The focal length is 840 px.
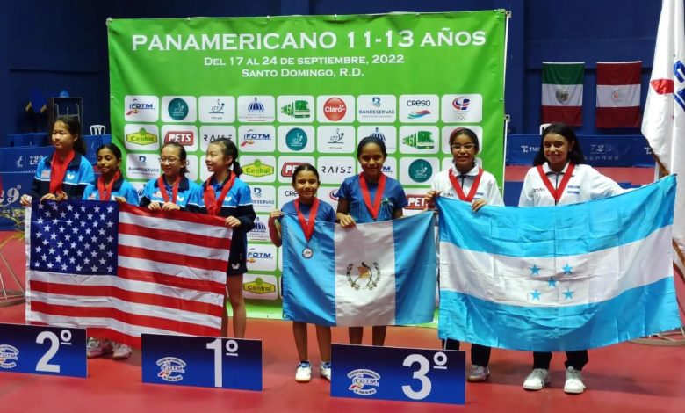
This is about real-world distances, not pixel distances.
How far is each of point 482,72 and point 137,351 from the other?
3576mm

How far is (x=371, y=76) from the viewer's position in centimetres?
720

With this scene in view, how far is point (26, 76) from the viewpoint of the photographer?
21188 millimetres

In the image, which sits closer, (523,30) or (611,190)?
(611,190)

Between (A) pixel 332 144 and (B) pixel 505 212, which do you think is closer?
(B) pixel 505 212

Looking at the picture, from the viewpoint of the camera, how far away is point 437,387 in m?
5.15

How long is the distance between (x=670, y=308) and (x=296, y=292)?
242 centimetres

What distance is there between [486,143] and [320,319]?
227 cm

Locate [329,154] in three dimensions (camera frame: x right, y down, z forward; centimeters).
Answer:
(-11, -46, 736)

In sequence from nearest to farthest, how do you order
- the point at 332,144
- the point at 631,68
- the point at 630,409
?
the point at 630,409 → the point at 332,144 → the point at 631,68

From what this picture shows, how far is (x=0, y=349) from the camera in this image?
5.86 meters

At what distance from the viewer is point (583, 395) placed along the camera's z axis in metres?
5.38

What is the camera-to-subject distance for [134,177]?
773 centimetres

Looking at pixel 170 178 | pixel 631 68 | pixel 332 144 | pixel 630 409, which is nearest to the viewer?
pixel 630 409

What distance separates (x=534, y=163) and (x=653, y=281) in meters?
1.09

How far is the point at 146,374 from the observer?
566cm

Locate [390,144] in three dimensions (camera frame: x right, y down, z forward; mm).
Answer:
(409, -530, 7195)

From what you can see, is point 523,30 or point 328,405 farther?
point 523,30

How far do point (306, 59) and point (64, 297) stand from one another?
2834 mm

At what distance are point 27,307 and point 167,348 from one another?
1386mm

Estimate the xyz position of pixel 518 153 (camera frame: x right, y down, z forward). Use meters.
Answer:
(4.24, -1.28, 20.23)

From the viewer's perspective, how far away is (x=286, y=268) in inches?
229

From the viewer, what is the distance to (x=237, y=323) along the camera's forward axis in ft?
19.9
